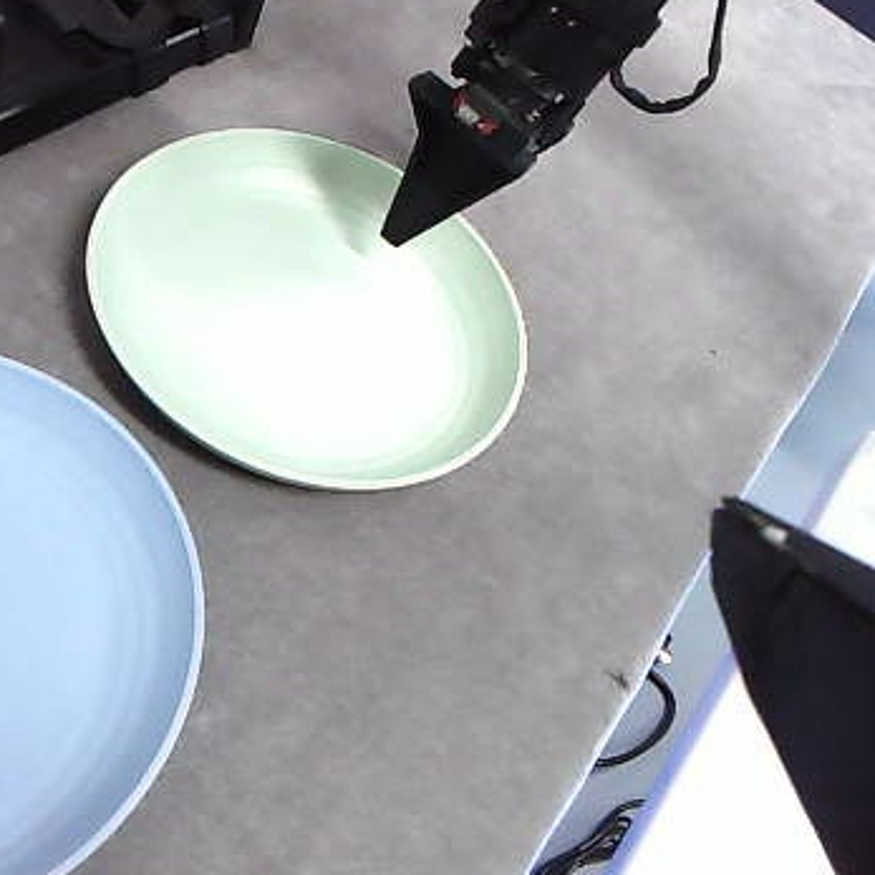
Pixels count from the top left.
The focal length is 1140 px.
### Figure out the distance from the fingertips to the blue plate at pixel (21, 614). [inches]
Distance is 11.3 inches.

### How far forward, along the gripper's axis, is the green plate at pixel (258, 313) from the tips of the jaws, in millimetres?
That'd be 363 millimetres.

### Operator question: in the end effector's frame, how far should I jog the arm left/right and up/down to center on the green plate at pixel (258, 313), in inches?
Move the gripper 1.3 inches left and 4.2 inches down.

